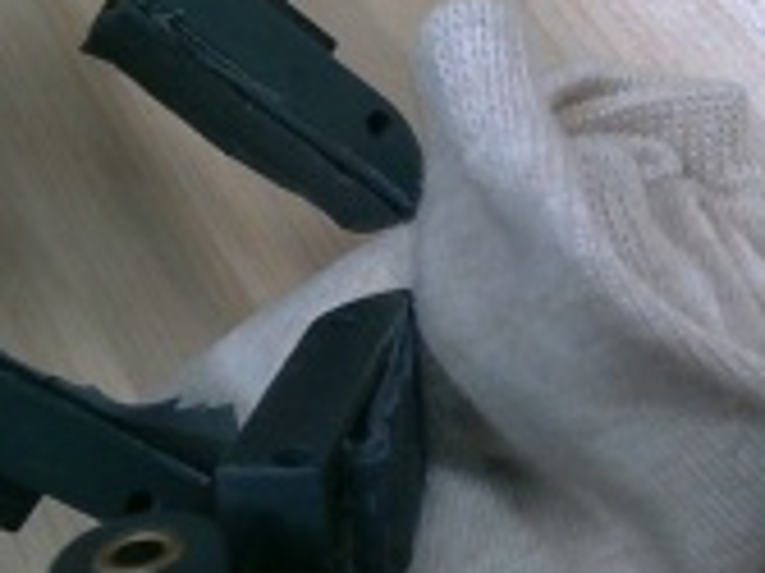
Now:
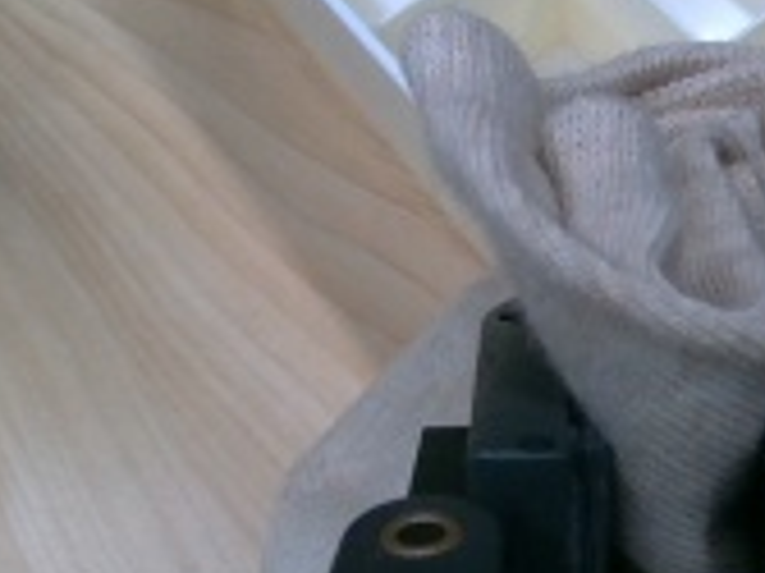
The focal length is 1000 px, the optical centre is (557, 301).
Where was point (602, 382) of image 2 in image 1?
moved
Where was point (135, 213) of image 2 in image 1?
out of view
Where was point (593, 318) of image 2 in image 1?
moved
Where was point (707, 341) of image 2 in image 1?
moved
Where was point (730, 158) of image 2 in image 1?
moved
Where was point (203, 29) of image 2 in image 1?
out of view
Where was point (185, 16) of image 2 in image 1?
out of view
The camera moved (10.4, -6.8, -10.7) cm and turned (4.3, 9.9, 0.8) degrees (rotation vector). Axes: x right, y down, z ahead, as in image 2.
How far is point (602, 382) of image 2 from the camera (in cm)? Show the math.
Match in image 1: it moved, so can't triangulate
Estimated depth ≈ 8.1 cm
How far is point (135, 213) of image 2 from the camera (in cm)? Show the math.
Match in image 1: out of view, so can't triangulate
Estimated depth ≈ 27.5 cm
